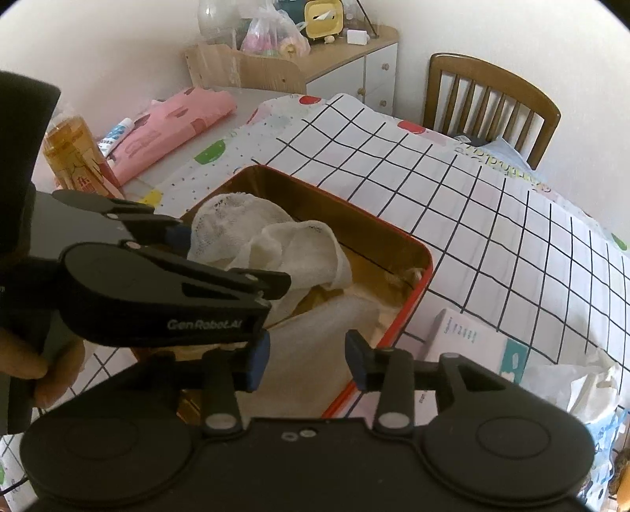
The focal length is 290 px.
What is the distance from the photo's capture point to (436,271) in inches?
9.98

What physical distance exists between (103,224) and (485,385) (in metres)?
0.170

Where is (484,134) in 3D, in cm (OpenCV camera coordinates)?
(59.5, -45.4, 78.3)

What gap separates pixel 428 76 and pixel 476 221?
0.780 m

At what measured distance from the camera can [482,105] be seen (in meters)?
0.722

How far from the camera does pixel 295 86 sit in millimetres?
487

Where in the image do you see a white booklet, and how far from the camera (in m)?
[473, 347], 0.189 m

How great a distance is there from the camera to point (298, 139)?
0.362 m

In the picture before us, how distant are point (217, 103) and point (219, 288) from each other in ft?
1.437

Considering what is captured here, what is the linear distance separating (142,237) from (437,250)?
0.819ft

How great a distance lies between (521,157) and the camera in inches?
26.66

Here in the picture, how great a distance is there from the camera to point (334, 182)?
0.325m

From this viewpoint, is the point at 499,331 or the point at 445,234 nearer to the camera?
the point at 499,331

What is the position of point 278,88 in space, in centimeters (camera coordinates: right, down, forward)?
(-6.0, -36.0, 50.4)

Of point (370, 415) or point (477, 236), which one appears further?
point (477, 236)

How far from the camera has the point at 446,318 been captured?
0.205 metres

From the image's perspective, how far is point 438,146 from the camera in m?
0.363

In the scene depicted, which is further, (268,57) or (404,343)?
(268,57)
